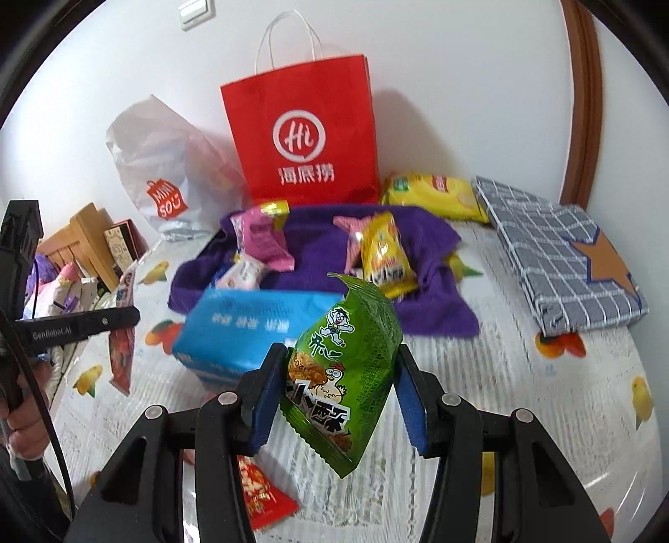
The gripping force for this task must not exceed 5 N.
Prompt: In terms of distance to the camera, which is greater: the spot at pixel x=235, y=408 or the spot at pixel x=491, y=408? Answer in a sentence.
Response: Comparing the spot at pixel x=235, y=408 with the spot at pixel x=491, y=408, the object at greater depth is the spot at pixel x=491, y=408.

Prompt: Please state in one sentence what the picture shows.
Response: A black two-jawed gripper holds a green snack packet above a cluttered table bearing bags, other packets and folded cloth.

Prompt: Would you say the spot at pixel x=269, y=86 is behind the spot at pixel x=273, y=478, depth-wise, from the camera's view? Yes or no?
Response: yes

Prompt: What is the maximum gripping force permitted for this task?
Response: 5 N

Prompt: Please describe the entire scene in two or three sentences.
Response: A table with a pale, fruit-patterned covering stands against a white wall and holds a red paper bag, a white plastic bag, a purple cloth, a blue package and several colourful snack packets. In the foreground, a black gripper grasps a green packet, while a second black device and part of a hand are visible at the left. A grey checked item with a brown star lies on the right side of the table.

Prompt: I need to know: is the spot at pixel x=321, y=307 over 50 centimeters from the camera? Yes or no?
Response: no

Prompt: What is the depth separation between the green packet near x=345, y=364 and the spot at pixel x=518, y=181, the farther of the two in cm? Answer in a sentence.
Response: Depth-wise, the spot at pixel x=518, y=181 exceeds the green packet near x=345, y=364 by 33.5 centimeters.

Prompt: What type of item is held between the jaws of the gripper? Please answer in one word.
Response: Packet

